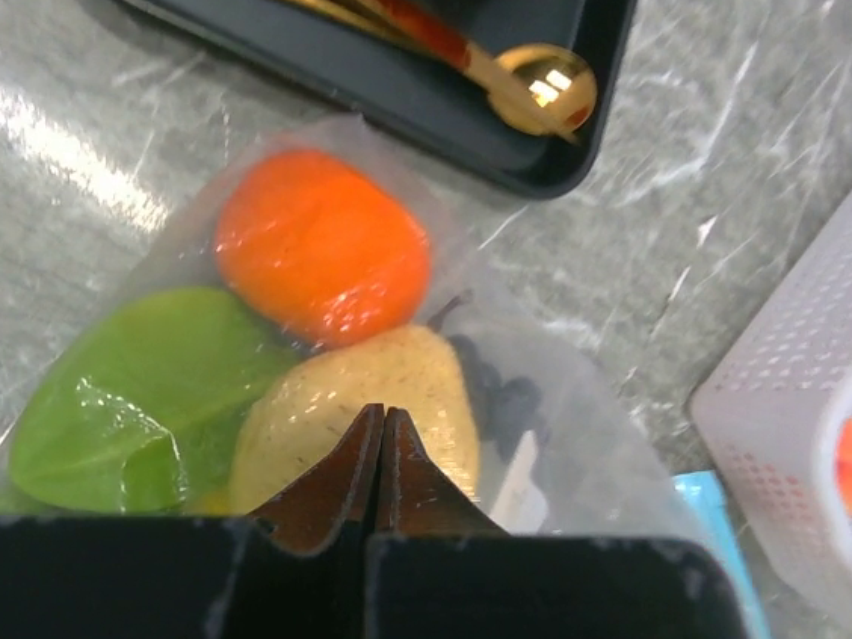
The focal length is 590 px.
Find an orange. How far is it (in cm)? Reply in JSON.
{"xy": [321, 251], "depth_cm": 18.2}
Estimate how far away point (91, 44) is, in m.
0.204
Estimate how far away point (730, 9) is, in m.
0.360
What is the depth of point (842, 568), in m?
0.296
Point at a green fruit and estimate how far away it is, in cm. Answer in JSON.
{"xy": [130, 425], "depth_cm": 16.4}
